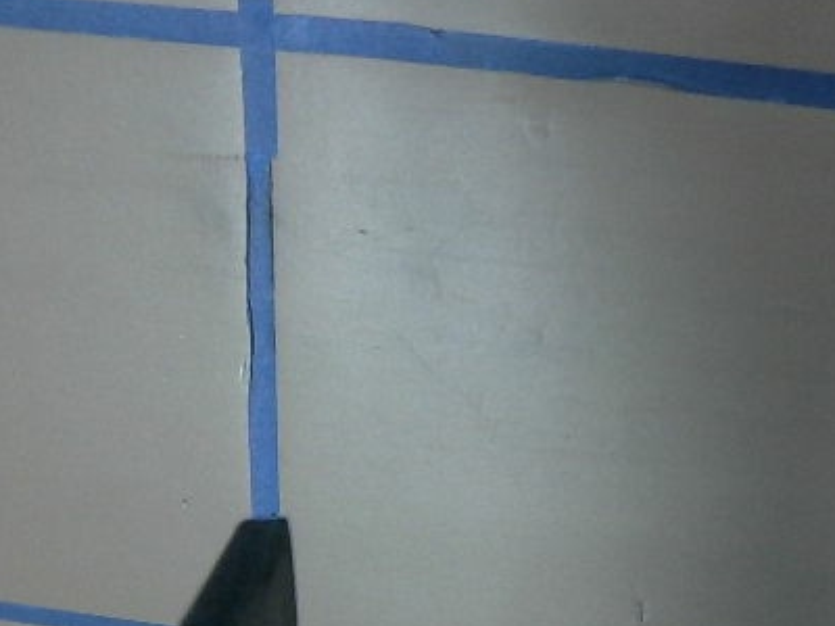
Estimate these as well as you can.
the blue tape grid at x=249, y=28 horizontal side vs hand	Left.
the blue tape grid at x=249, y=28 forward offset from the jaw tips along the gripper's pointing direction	13.3cm.
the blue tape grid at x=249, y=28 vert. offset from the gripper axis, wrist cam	8.9cm up.
